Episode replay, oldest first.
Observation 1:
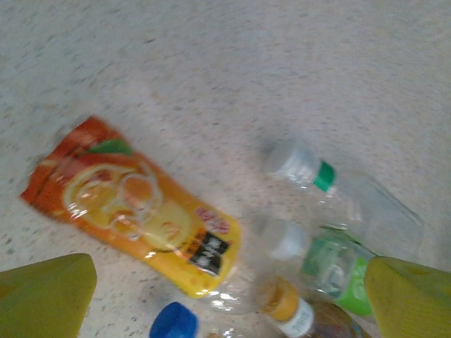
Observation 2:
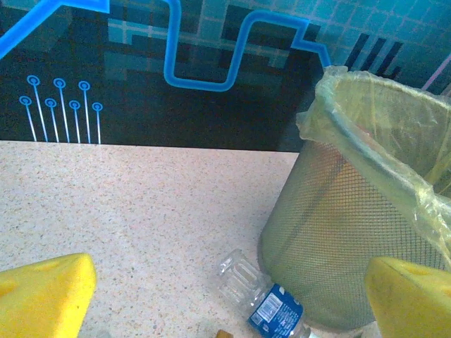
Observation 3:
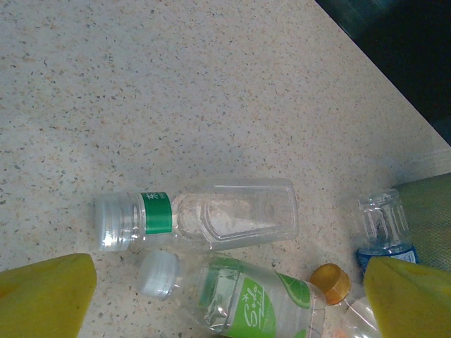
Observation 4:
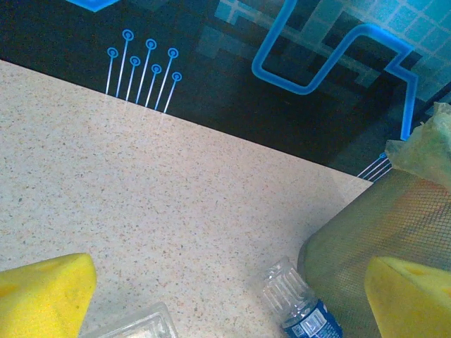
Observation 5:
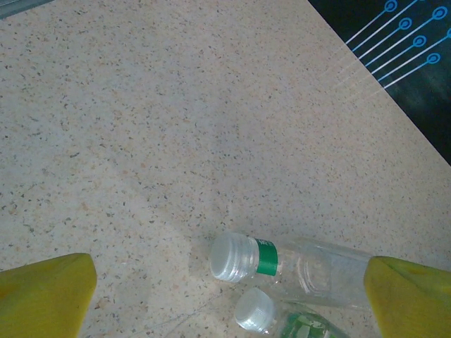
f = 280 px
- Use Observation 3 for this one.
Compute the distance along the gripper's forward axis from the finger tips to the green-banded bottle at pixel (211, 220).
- Roughly 9.5 cm
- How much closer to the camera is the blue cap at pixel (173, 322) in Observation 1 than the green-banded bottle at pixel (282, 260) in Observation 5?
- 5.5 cm
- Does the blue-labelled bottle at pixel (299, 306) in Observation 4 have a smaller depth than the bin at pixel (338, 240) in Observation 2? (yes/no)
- No
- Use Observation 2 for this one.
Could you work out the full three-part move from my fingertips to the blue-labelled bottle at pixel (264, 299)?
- 4.5 cm to the right, 22.9 cm down and 16.3 cm forward
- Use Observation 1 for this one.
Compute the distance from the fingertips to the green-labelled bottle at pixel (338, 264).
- Roughly 17.1 cm
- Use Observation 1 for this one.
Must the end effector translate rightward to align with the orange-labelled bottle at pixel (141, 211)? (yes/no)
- No
